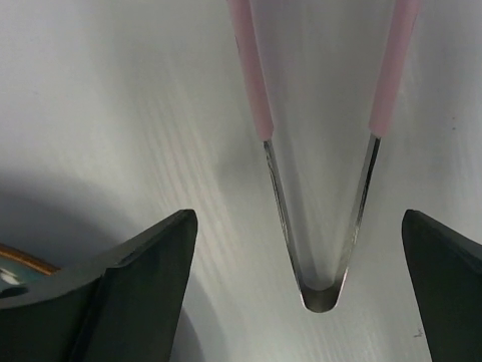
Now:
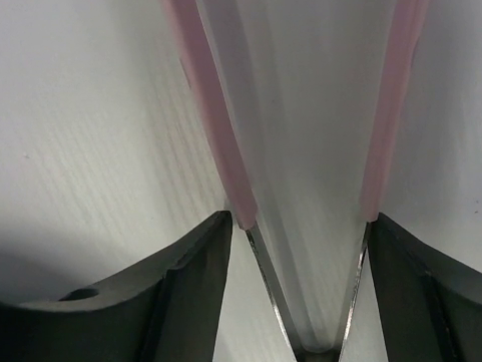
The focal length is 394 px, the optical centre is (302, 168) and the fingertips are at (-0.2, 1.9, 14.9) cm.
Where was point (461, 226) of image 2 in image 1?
[442, 143]
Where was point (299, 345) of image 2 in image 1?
[301, 280]
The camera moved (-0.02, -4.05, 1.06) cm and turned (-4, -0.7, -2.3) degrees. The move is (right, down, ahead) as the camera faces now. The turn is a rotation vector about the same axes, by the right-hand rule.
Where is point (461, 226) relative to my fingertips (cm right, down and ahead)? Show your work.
Match in image 1: (442, 143)
Lens distortion: small
Corrected for the turn = (442, 143) rotated by (4, 0.7, 2.3) degrees = (450, 121)
Disparity in y = 121 - 226 = -105 px
Pixels from centre = 121 - 168 = -47 px
Depth = (focal length * move down - pixels from centre * move ahead) / disparity = (394 * (-4.05) - (-47) * 1.06) / (-105) = (-1595.7 - (-49.82)) / (-105) = -1545.88 / (-105) = 14.7 cm
Right of the camera = (x - centre x) * depth / focal length = (461 - 302) * 14.7 / 394 = 5.9 cm
Down from the camera = (y - centre y) * depth / focal length = (226 - 168) * 14.7 / 394 = 2.2 cm
Offset = (right, down, depth) - fingertips = (5.9, 2.2, 14.7) - (-0.2, 1.9, 14.9) = (6.1, 0.3, -0.2) cm
Is that point where the fingertips would close? no
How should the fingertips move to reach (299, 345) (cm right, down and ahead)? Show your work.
Match in image 1: (301, 280)
Lens distortion: small
Corrected for the turn = (301, 280) rotated by (4, 0.7, 2.3) degrees = (302, 251)
Disparity in y = 251 - 345 = -94 px
Pixels from centre = 251 - 168 = 83 px
Depth = (focal length * move down - pixels from centre * move ahead) / disparity = (394 * (-4.05) - 83 * 1.06) / (-94) = (-1595.7 - 87.98) / (-94) = -1683.68 / (-94) = 17.9 cm
Right of the camera = (x - centre x) * depth / focal length = (299 - 302) * 17.9 / 394 = -0.1 cm
Down from the camera = (y - centre y) * depth / focal length = (345 - 168) * 17.9 / 394 = 8.0 cm
Offset = (right, down, depth) - fingertips = (-0.1, 8.0, 17.9) - (-0.2, 1.9, 14.9) = (0.1, 6.1, 3.0) cm
Is that point where the fingertips would close? no
